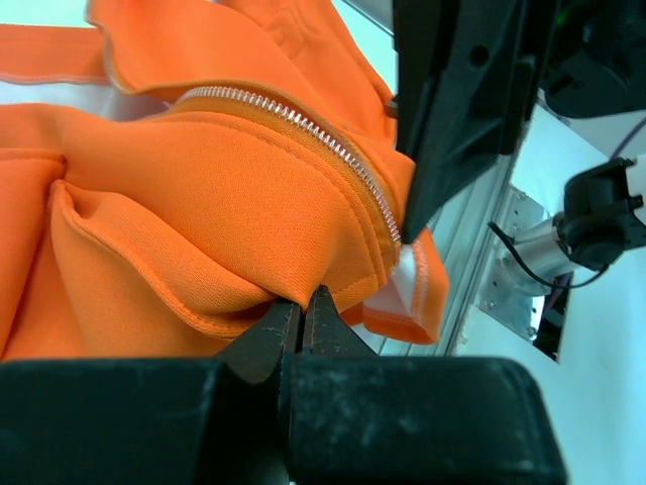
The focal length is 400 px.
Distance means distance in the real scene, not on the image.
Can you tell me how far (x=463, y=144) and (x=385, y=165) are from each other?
0.047 meters

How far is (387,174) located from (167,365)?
0.143 meters

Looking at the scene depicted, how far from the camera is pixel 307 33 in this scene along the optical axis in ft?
1.635

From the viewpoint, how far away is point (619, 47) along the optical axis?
229 millimetres

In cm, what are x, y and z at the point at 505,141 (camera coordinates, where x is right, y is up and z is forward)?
(9.5, 5.4, 20.9)

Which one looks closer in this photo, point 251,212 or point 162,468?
point 162,468

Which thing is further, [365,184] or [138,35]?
[138,35]

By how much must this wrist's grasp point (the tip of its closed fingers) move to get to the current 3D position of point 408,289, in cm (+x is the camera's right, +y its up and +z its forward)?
(4.9, -0.6, 5.6)

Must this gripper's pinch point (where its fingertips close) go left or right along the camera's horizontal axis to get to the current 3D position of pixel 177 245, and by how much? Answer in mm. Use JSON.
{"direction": "left", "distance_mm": 41}

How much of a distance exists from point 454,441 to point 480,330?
0.456 meters

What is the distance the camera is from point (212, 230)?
0.412 feet

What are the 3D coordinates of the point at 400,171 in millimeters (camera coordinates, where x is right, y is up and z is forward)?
(32, 31, 171)

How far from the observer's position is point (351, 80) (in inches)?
19.63

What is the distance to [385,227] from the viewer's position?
0.518ft

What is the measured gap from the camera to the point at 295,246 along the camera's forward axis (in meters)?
0.124

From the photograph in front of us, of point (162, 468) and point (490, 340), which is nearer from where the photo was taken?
point (162, 468)

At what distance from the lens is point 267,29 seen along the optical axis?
0.480 metres

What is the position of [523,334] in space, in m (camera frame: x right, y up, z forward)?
(0.233, -0.109, 0.465)

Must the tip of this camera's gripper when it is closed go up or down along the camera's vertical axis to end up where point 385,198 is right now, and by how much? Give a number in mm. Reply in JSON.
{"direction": "up", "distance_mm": 37}

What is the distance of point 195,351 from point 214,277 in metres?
0.031

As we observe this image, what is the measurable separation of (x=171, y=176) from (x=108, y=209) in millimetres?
26

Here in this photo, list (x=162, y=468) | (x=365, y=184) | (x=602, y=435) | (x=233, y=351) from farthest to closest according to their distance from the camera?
(x=602, y=435) → (x=365, y=184) → (x=233, y=351) → (x=162, y=468)

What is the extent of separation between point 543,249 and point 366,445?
0.485 meters

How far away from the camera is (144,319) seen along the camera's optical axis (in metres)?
0.133

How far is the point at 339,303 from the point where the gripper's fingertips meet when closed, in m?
0.013

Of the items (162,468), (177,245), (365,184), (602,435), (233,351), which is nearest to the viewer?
(162,468)

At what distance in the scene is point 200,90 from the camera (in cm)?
14.5
